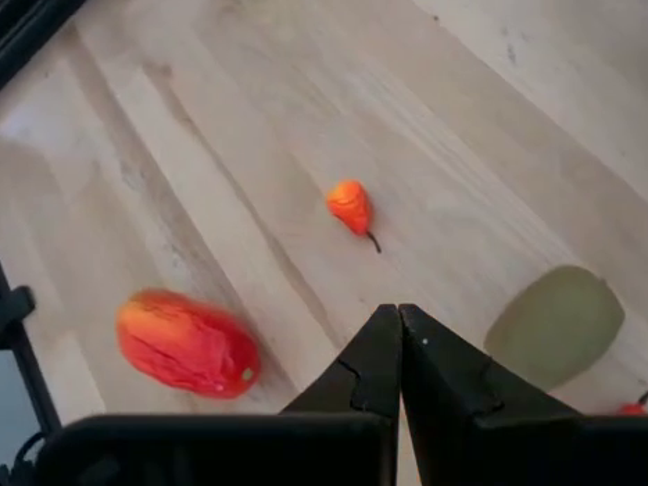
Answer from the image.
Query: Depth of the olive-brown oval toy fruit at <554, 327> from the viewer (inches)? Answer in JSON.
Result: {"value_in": 8.6}
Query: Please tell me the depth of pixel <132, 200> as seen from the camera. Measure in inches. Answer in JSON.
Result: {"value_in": 16.1}
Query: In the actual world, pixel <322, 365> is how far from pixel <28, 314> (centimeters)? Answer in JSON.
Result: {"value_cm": 29.5}
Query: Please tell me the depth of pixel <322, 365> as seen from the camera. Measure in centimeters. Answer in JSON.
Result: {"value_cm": 30.5}
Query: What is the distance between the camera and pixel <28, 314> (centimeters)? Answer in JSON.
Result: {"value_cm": 42.7}
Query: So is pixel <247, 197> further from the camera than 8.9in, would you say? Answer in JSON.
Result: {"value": true}
